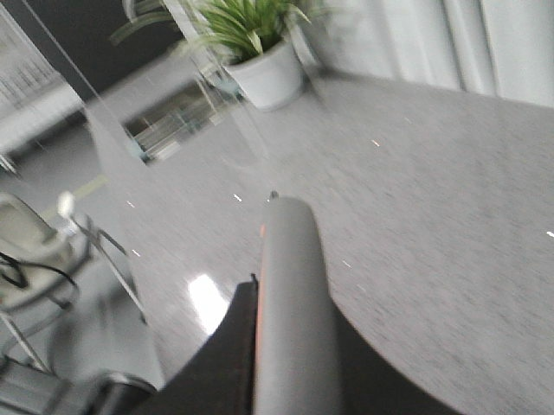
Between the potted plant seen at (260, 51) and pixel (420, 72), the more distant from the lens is the potted plant seen at (260, 51).
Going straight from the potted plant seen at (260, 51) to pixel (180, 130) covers 41.4 cm.
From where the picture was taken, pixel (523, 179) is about 52.2 cm away.
